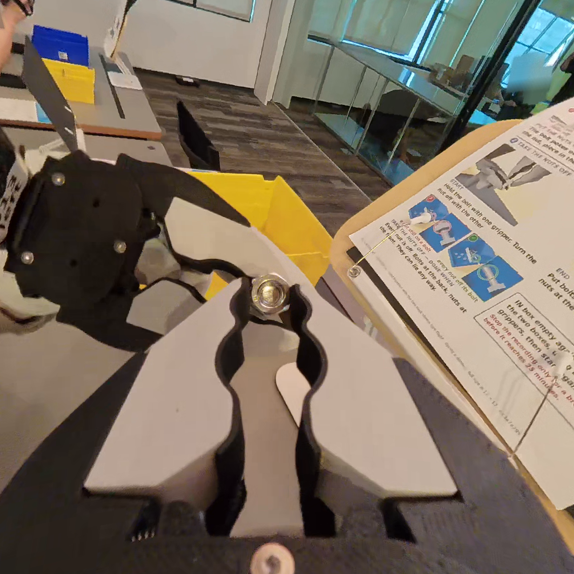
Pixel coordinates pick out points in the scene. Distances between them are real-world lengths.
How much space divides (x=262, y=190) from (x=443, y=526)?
62.4 centimetres

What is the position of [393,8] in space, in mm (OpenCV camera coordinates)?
(1453, -3826, 5491)

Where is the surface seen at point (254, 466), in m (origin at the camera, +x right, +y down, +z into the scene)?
(-0.035, 0.190, 0.357)

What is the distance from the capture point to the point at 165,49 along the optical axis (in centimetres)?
458.3

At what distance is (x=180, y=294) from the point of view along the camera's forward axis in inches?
6.87

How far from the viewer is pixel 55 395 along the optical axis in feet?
1.148

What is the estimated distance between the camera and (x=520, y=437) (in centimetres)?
25.0

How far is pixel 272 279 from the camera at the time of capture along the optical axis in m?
0.149

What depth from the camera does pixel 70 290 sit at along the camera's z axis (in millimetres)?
166

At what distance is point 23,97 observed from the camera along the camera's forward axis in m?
1.716

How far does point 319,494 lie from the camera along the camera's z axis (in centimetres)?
7.1

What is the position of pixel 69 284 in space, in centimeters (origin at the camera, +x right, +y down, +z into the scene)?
(-10.3, 0.0, 16.6)

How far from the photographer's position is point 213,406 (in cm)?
7.6
